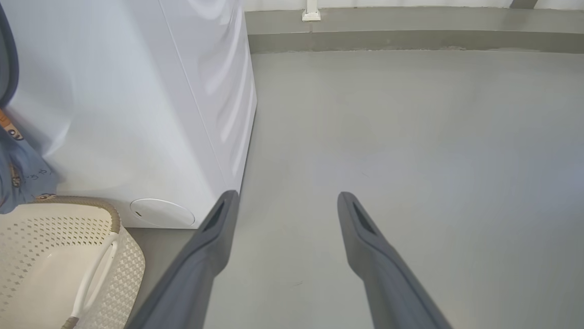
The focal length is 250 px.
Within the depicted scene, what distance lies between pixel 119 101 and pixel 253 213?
12.56 inches

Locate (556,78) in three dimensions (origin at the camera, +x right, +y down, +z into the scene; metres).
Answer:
(0.814, -0.264, 0.751)

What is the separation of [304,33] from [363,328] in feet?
2.799

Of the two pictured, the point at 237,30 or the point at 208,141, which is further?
the point at 237,30

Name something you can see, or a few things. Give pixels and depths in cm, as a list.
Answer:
- basket (30,269): 43.2 cm

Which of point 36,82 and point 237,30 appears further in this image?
point 237,30

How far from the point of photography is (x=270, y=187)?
535 mm

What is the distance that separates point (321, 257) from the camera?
17.06 inches

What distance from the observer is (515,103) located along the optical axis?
26.76 inches

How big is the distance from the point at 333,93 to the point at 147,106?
59.0 centimetres

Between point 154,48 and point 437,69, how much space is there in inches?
34.20

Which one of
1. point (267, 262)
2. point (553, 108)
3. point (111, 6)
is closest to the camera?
point (111, 6)

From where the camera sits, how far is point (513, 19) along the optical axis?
2.964 feet

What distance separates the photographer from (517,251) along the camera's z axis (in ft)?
1.384

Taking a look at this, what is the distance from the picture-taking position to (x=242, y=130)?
0.539 m

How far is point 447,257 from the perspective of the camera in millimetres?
425

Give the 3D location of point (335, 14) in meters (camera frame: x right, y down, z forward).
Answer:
(0.174, -0.589, 0.964)

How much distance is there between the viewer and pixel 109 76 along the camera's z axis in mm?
218
